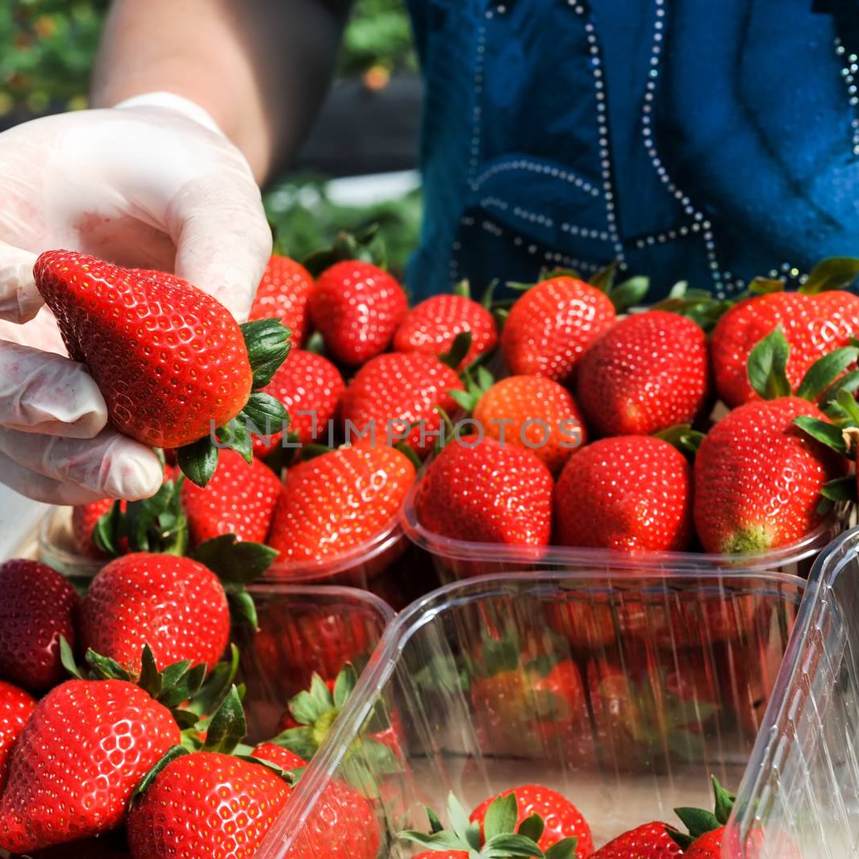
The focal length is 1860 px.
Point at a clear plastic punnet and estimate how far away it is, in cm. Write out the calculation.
Pixel: (552, 701)
Edges: (261, 848), (788, 635)
Size in pixels = √((788 - 261)² + (848 - 635)²) = 568 px
True size ≈ 14.0 cm
Depth = focal length · true size / size in pixels = 1860 · 14.0 / 568 = 45.8 cm
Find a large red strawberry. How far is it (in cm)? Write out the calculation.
Pixel: (158, 346)
Edges: (35, 273), (248, 402)
Size in pixels = √((248 - 35)² + (402 - 273)²) = 249 px
True size ≈ 5.5 cm
Depth = focal length · true size / size in pixels = 1860 · 5.5 / 249 = 41.1 cm
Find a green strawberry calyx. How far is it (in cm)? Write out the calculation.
Pixel: (254, 409)
Edges: (202, 485), (285, 327)
Size in pixels = √((285 - 202)² + (485 - 327)²) = 178 px
True size ≈ 4.1 cm
Depth = focal length · true size / size in pixels = 1860 · 4.1 / 178 = 42.8 cm
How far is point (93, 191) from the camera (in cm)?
49.4
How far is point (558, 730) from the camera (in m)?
0.467
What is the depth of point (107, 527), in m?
0.490
